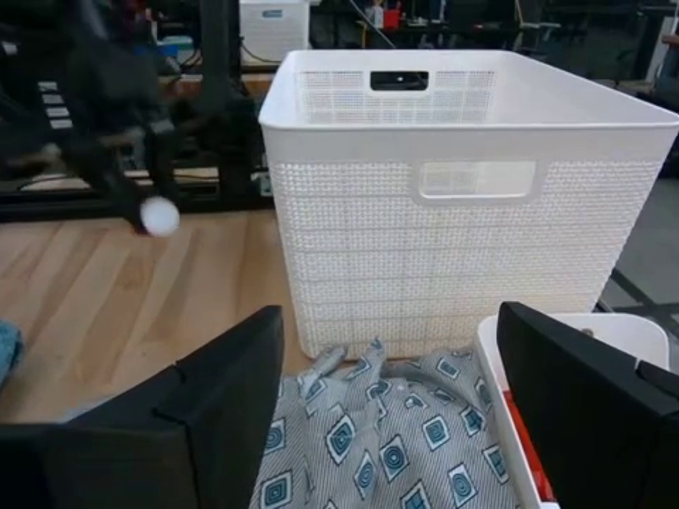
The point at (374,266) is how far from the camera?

That's 35.2 centimetres.

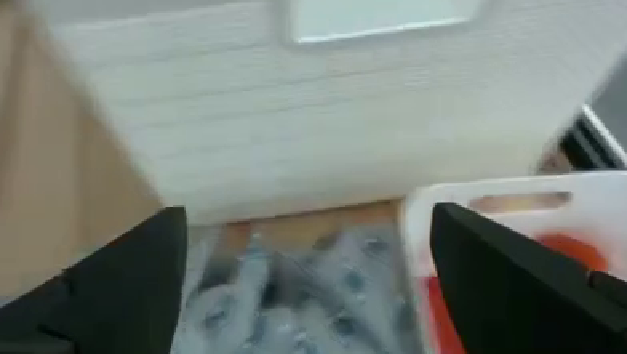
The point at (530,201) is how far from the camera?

That's 31.9 centimetres.

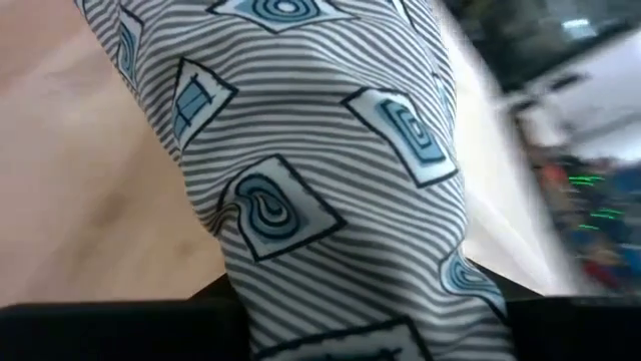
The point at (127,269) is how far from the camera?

That's 24.5 centimetres.

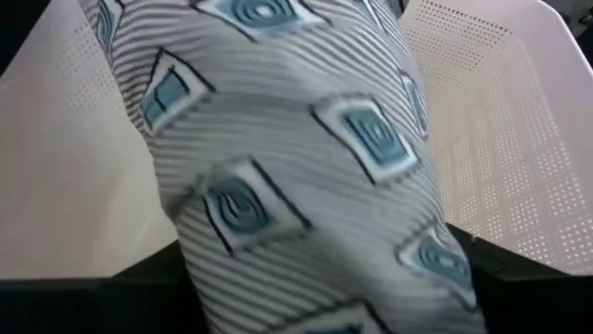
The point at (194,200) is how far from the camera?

That's 6.1 centimetres.

